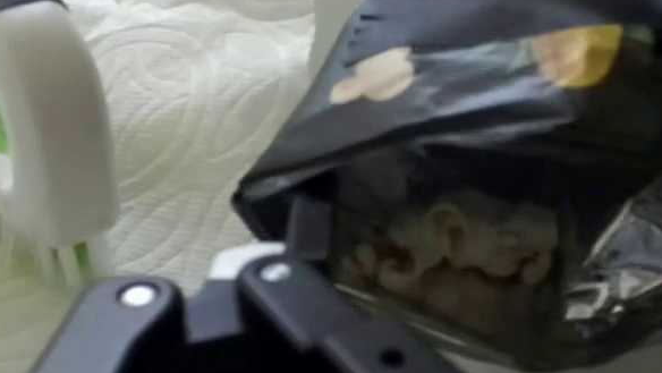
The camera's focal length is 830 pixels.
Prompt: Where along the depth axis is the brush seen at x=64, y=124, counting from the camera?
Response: 168 mm

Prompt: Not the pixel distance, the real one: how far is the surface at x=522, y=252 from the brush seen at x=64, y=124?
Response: 93 mm

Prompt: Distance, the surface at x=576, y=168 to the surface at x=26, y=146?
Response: 106 mm

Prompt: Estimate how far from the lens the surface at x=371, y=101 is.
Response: 150 mm

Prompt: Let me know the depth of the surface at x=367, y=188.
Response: 147 mm

